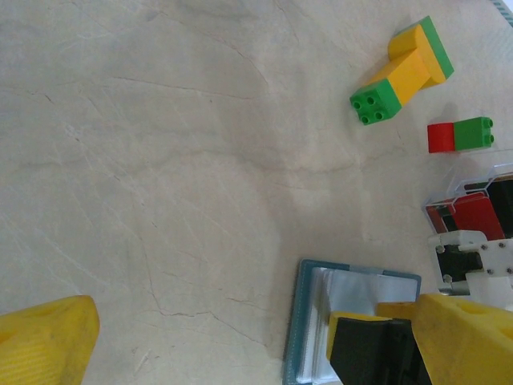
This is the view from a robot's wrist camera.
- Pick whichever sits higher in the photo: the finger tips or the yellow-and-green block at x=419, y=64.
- The yellow-and-green block at x=419, y=64 is higher in the photo.
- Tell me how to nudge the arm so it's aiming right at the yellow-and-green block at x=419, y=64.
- Move 16.1 centimetres right and 5.2 centimetres up to align with the yellow-and-green block at x=419, y=64.
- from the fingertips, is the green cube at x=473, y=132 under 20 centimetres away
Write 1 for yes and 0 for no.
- 0
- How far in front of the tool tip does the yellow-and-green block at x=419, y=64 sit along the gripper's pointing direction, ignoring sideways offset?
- I'd say 25.6 centimetres.
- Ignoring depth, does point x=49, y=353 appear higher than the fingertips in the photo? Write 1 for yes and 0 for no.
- 0.
